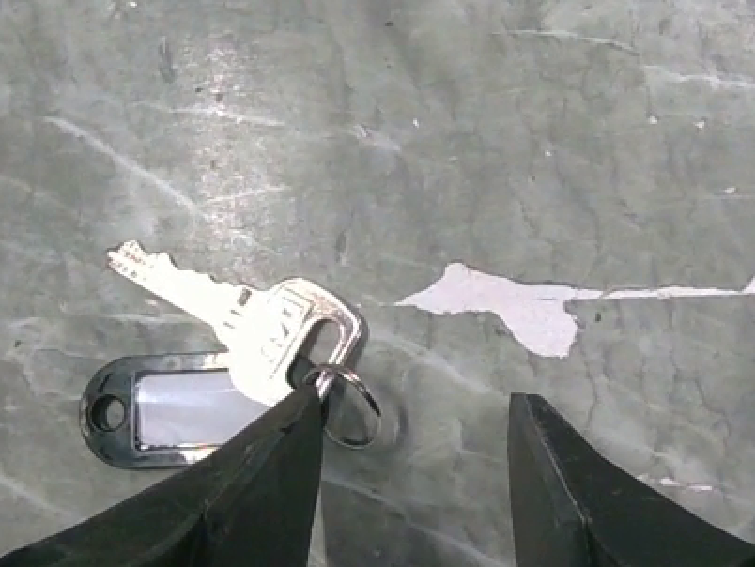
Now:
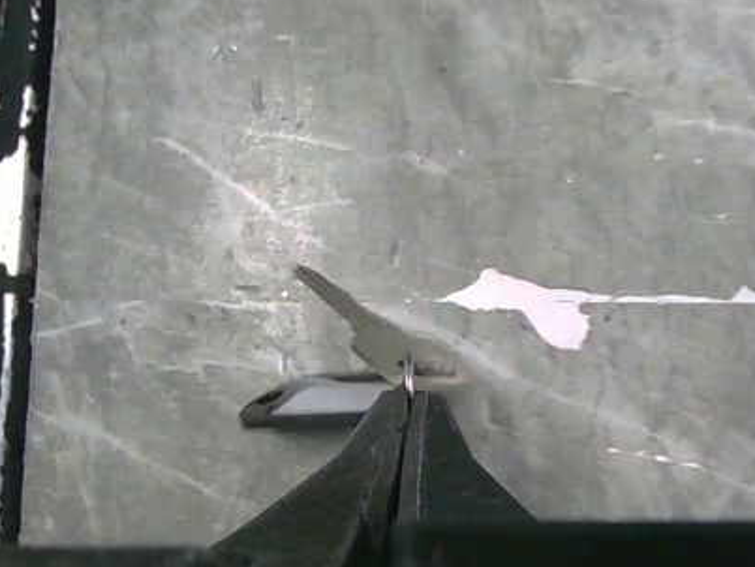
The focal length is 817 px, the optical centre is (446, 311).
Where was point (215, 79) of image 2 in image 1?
[113, 44]
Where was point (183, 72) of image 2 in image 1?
[73, 35]
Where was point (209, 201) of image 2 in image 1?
[114, 194]
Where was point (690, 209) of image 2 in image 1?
[692, 183]
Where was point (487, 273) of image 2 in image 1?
[453, 268]
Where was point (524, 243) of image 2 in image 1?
[496, 230]
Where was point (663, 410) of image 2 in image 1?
[668, 424]
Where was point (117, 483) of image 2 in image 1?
[21, 536]
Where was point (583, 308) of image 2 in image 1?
[569, 307]
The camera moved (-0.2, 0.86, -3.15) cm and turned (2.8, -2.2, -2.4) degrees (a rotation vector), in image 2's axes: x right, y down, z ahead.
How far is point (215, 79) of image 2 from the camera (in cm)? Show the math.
Match in image 1: (113, 44)
Lens distortion: small
Without the rotation = (113, 44) rotated by (-2.8, 2.2, 2.4) degrees = (164, 78)
Parallax in x = 164 - 215 = -51 px
Pixels from centre = 164 - 446 = -282 px
Depth = (focal length * move right - pixels from centre * move ahead) / parallax = (817 * (-0.2) - (-282) * (-3.15)) / (-51) = (-163.4 - 888.3) / (-51) = -1051.7 / (-51) = 20.6 cm
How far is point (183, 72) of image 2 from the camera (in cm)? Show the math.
Match in image 1: (73, 35)
Lens distortion: small
Without the rotation = (73, 35) rotated by (-2.8, 2.2, 2.4) degrees = (126, 69)
Parallax in x = 126 - 183 = -57 px
Pixels from centre = 126 - 446 = -320 px
Depth = (focal length * move right - pixels from centre * move ahead) / parallax = (817 * (-0.2) - (-320) * (-3.15)) / (-57) = (-163.4 - 1008) / (-57) = -1171.4 / (-57) = 20.6 cm
